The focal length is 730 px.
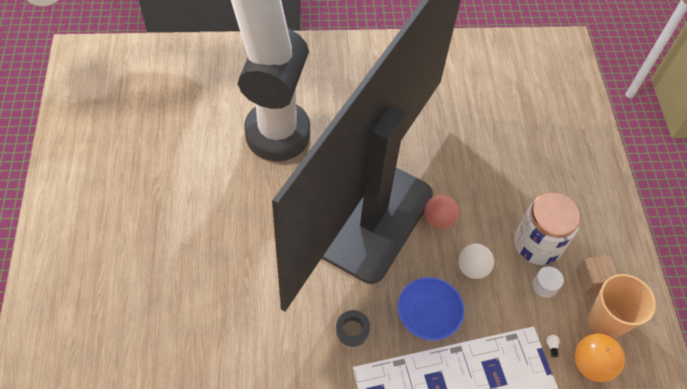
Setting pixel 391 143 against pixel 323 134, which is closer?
pixel 323 134

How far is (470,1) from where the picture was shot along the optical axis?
2.67 meters

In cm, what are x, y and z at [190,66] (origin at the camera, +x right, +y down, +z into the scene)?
(-29.4, -24.7, 140.5)

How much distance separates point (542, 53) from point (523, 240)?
46.2 cm

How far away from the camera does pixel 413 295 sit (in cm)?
117.0

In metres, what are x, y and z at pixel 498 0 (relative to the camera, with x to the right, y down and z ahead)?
(0.570, -0.712, 2.683)

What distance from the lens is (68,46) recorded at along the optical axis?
4.649ft

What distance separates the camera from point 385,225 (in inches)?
48.52

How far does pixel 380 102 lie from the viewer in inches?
38.25

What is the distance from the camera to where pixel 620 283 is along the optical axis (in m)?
1.12

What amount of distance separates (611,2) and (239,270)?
2083 mm

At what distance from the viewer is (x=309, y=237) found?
96.9 centimetres

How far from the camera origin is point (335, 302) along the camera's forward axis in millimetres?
1168

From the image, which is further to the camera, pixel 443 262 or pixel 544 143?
pixel 544 143

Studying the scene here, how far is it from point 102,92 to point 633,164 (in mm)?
1685

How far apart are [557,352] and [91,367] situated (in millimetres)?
710

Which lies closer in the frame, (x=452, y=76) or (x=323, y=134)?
(x=323, y=134)
